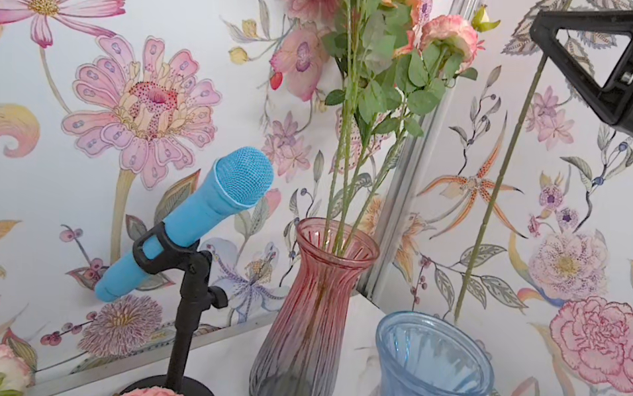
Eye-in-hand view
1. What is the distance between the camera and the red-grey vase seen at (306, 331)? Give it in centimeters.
~51.1 cm
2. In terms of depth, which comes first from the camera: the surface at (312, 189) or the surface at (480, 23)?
The surface at (480, 23)
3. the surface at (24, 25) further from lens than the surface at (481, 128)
Nope
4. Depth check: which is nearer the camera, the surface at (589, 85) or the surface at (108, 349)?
The surface at (589, 85)
